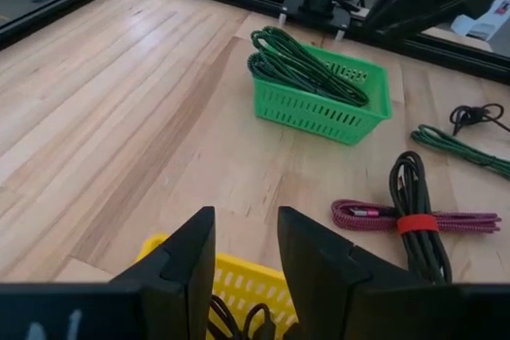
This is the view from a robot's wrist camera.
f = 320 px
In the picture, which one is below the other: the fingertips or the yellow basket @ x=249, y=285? The yellow basket @ x=249, y=285
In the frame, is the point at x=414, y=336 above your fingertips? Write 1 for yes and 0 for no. 0
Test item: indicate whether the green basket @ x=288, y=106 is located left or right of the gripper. Right
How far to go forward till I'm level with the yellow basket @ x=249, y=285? 6.3 cm
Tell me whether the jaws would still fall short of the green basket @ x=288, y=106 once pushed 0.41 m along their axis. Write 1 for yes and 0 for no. 0
